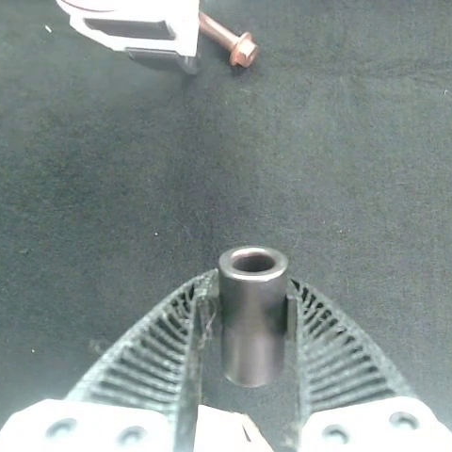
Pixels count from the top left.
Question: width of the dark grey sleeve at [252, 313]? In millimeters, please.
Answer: ~19 millimeters

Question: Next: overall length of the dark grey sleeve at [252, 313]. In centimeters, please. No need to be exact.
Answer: ~4 centimeters

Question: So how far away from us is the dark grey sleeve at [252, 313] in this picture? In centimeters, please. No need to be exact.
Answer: ~12 centimeters

